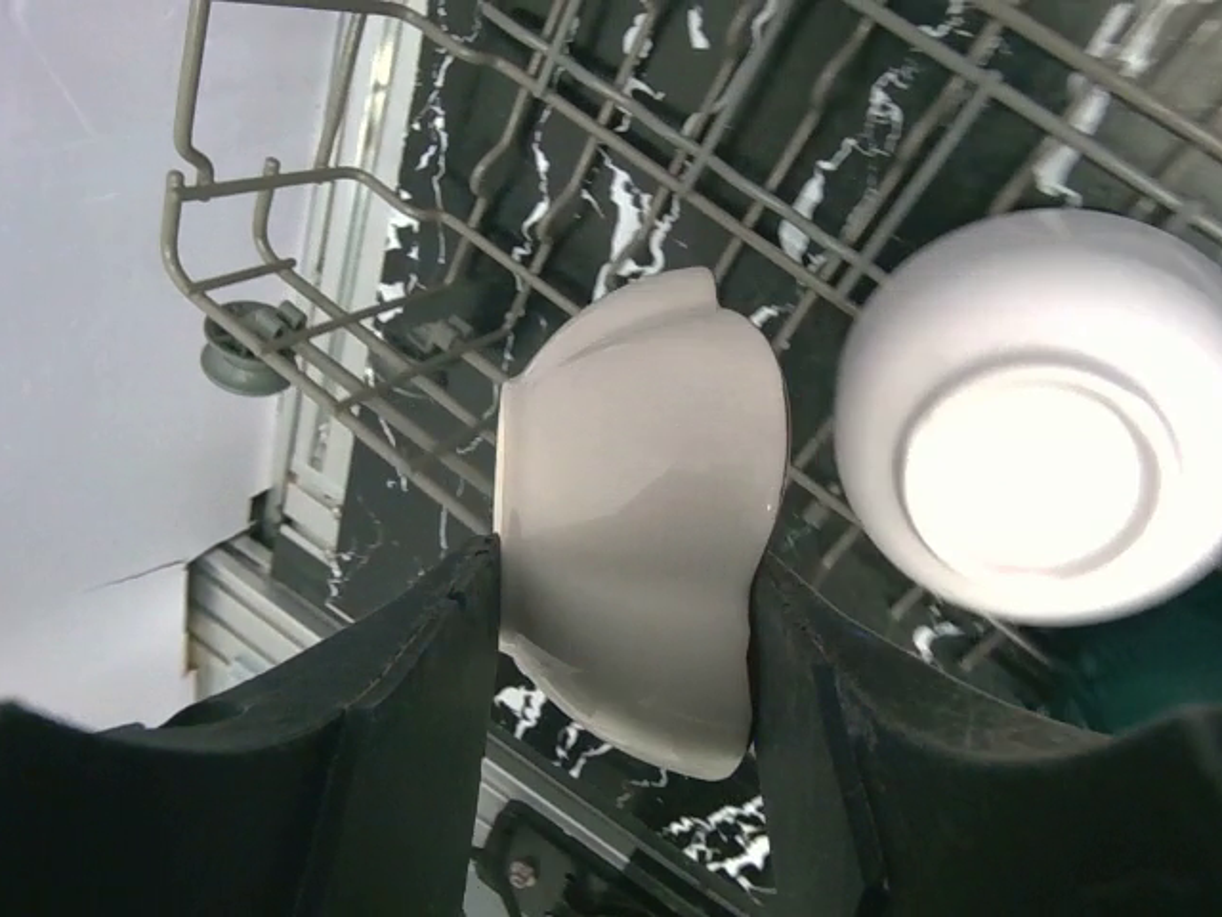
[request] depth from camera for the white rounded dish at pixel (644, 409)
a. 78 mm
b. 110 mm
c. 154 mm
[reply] b
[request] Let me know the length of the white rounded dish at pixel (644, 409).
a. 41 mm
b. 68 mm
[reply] b
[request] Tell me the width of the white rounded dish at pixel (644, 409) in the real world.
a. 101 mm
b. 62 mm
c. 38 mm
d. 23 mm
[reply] c
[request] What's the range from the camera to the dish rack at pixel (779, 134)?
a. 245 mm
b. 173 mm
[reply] a
